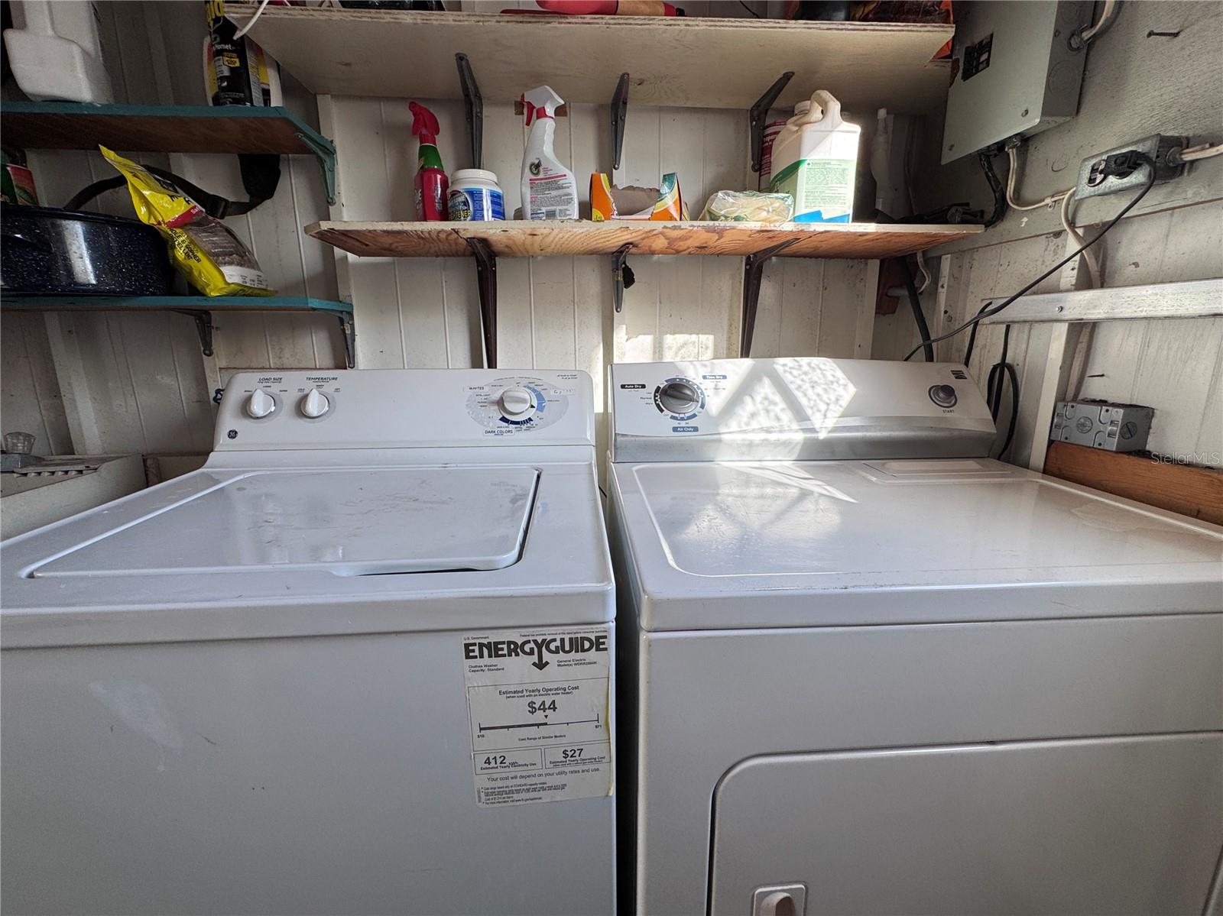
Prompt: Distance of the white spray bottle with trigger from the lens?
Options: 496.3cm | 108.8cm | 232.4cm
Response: 108.8cm

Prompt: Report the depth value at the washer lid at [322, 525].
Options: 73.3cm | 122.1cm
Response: 73.3cm

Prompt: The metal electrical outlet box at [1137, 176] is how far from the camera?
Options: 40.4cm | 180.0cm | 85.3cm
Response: 85.3cm

